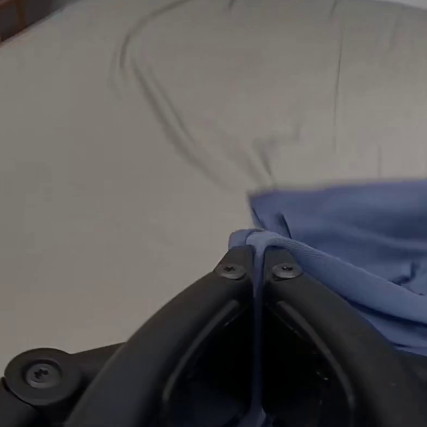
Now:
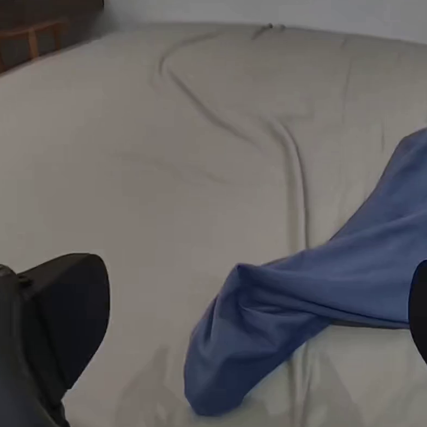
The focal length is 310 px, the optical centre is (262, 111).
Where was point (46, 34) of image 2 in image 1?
[7, 9]
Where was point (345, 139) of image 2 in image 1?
[335, 174]
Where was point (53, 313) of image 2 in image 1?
on the gripper
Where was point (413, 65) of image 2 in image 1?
[410, 43]
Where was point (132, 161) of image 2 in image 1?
[89, 219]
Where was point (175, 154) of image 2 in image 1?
[136, 207]
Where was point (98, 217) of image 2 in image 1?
[62, 305]
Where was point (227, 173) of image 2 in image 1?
[195, 239]
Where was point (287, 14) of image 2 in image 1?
out of view
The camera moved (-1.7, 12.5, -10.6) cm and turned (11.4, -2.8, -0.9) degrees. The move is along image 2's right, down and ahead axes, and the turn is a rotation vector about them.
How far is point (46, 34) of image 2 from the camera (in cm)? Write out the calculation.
In image 1: (7, 9)
Lens distortion: too large to triangulate
Estimated depth ≈ 132.7 cm
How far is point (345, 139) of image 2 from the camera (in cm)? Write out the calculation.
In image 1: (335, 174)
Lens distortion: small
With the camera's turn undone = (335, 174) rotated by (-11.4, 2.8, 0.9) degrees = (355, 245)
Parallax in y = 245 − 139 = 106 px
Pixels from centre = 245 − 111 = 134 px
Depth = (focal length × move down − pixels from centre × move ahead) ÷ parallax = (310 × 12.5 − 134 × (-10.6)) ÷ 106 = (3875 − (-1420.4)) ÷ 106 = 5295.4 ÷ 106 = 50.0 cm
